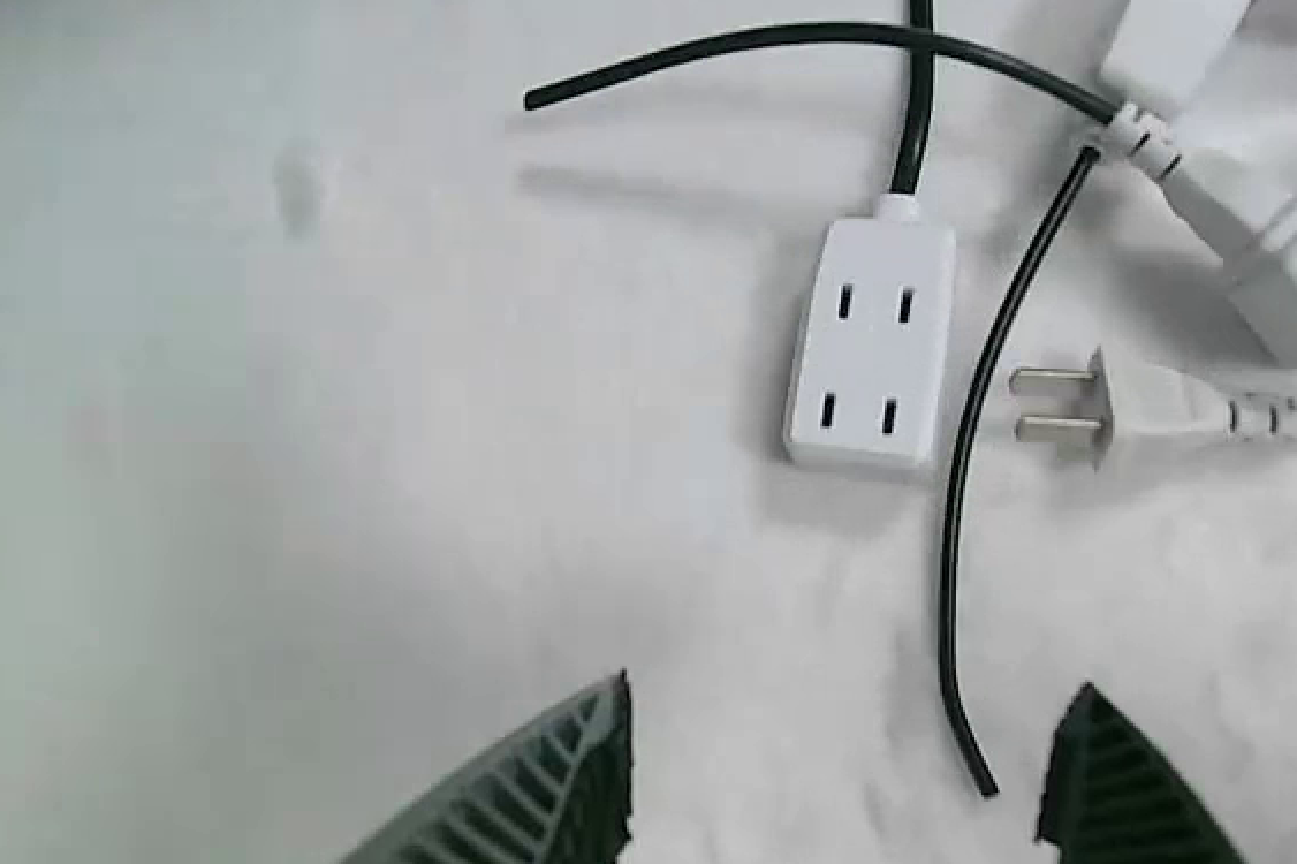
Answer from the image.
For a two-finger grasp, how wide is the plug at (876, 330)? Approximately 2.7 centimeters.
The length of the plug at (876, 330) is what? 5.9 centimeters.
